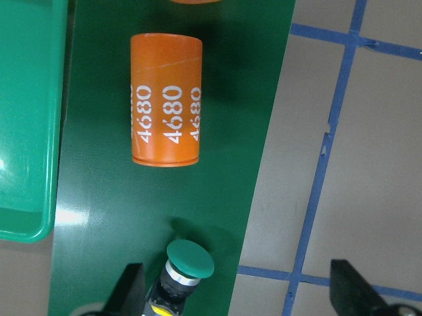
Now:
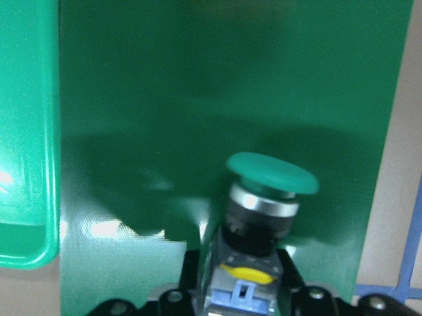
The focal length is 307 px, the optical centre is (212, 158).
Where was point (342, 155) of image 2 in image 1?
[231, 181]
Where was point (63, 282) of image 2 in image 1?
[54, 249]
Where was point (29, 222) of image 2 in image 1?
[29, 209]
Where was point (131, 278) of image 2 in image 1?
[98, 250]
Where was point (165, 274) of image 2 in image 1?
[120, 248]
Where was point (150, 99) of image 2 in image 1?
[116, 139]
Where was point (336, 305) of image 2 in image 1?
on the gripper
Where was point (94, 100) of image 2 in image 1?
[82, 137]
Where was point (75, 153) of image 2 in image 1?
[68, 168]
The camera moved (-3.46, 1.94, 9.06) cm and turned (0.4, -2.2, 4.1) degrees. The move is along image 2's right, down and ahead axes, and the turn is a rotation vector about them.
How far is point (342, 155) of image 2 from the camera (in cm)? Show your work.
Same point in image 1: (231, 181)
Lens distortion: small
Without the rotation = (231, 181) rotated by (-0.4, 2.2, -4.1) degrees = (245, 181)
Parallax in x = 245 - 342 = -97 px
Pixels from centre = 245 - 212 = 33 px
Depth = (focal length × move right - pixels from centre × move ahead) / parallax = (307 × (-3.46) - 33 × 9.06) / (-97) = (-1062.22 - 298.98) / (-97) = -1361.2 / (-97) = 14.0 cm
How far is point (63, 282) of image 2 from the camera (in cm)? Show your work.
Same point in image 1: (54, 249)
Lens distortion: small
Without the rotation = (54, 249) rotated by (-0.4, 2.2, -4.1) degrees = (75, 260)
Parallax in y = 260 - 282 = -22 px
Pixels from centre = 260 - 158 = 102 px
Depth = (focal length × move down - pixels from centre × move ahead) / parallax = (307 × 1.94 - 102 × 9.06) / (-22) = (595.58 - 924.12) / (-22) = -328.54 / (-22) = 14.9 cm
